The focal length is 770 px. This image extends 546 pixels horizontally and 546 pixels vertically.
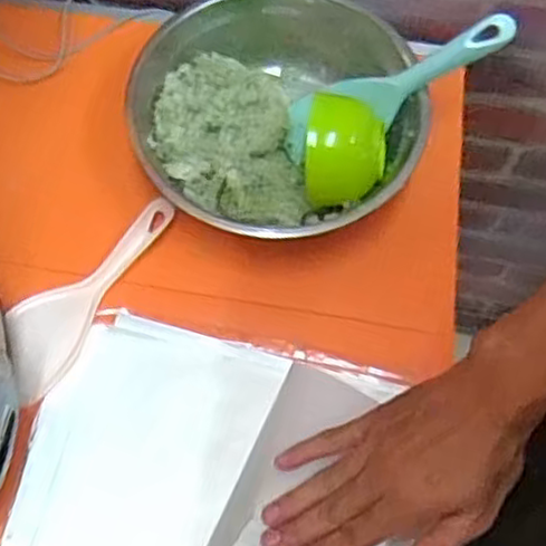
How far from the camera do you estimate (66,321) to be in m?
0.592

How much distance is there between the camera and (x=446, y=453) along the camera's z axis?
0.466 metres

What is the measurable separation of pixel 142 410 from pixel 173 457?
0.041 meters

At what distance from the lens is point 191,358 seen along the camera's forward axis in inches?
23.16

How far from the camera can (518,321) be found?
18.66 inches

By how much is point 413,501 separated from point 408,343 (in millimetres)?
162

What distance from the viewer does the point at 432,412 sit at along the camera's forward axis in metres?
0.480

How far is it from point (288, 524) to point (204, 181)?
0.260 metres

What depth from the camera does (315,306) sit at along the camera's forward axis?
61.0 cm

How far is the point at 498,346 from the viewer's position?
47.4cm

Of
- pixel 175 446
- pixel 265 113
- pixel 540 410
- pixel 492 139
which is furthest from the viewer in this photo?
pixel 492 139

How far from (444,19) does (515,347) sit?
371mm

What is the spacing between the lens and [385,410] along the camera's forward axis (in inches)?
19.90

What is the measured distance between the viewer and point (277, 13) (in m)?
0.645

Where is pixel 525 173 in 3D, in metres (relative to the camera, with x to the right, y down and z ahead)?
(0.297, -0.119, 0.934)

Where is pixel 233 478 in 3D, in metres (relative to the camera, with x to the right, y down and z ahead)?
(-0.029, 0.148, 0.565)

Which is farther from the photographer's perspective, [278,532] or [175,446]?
[175,446]

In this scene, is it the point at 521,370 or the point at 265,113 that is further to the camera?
the point at 265,113

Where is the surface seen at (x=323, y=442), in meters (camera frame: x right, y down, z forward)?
(0.032, 0.110, 0.512)

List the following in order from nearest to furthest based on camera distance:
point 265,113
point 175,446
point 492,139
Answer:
point 175,446 → point 265,113 → point 492,139

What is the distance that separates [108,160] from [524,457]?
43.9 centimetres

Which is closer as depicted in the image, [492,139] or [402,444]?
[402,444]

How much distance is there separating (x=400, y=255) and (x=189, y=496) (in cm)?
24.7
